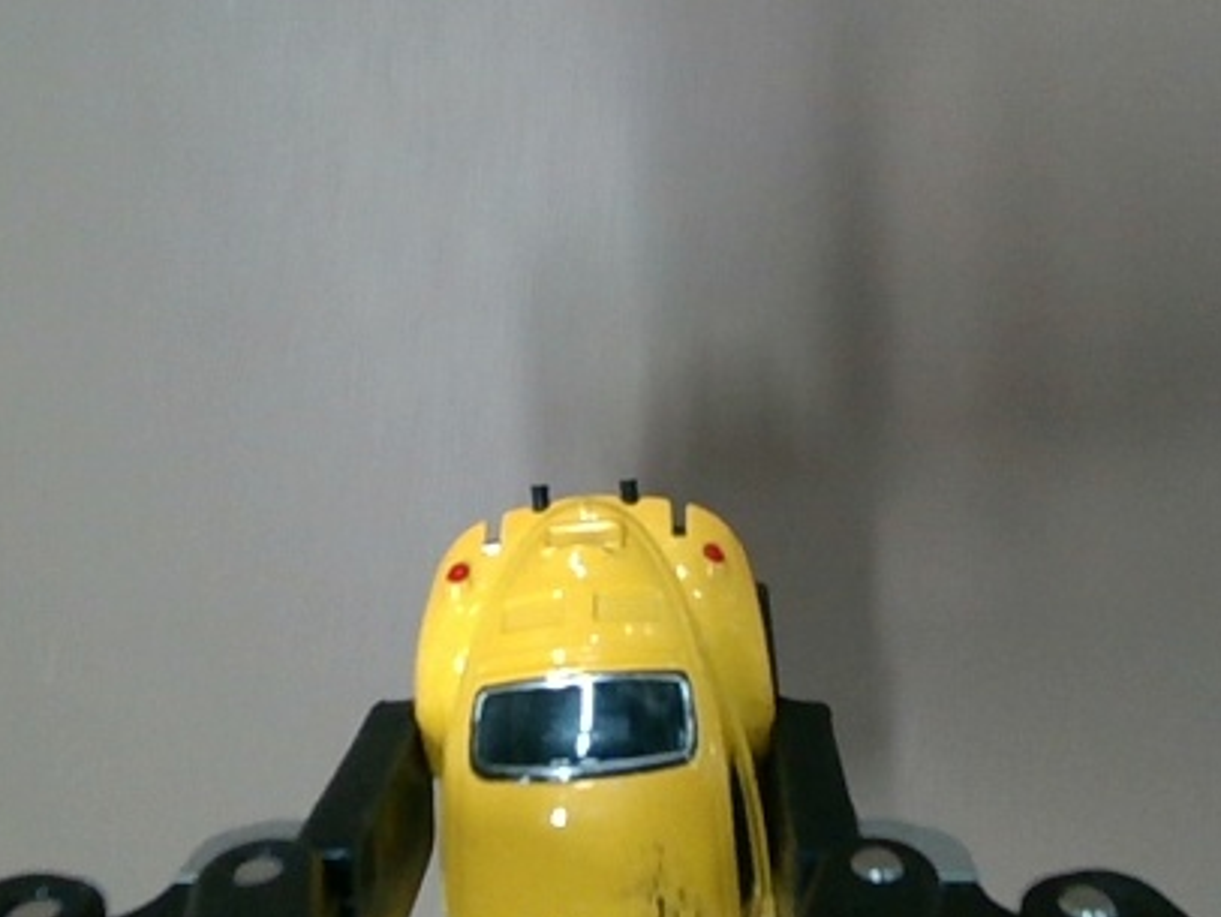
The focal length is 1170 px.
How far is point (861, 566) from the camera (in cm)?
24.1
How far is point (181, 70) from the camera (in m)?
0.234
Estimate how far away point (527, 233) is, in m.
0.235
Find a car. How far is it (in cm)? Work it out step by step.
Position in the image: (590, 762)
Endpoints: (433, 769), (764, 752)
Size in pixels = sqrt((764 - 433)^2 + (769 - 752)^2) = 331 px
Actual size: about 4.0 cm
Depth = focal length * actual size / size in pixels = 1170 * 4.0 / 331 = 14.1 cm
